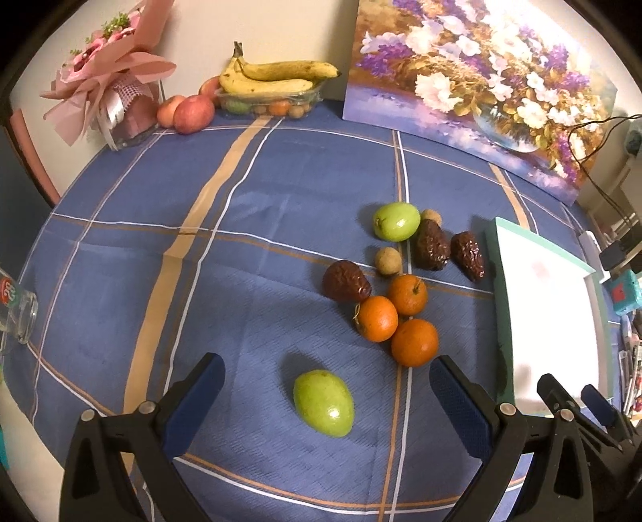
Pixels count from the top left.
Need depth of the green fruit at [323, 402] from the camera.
14.5 centimeters.
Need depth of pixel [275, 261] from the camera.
22.4 centimeters.
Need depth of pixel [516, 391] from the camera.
17.8 centimeters.
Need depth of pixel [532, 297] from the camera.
23.0 centimeters.
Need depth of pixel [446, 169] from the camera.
31.9 centimeters.
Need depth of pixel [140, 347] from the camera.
17.3 centimeters.
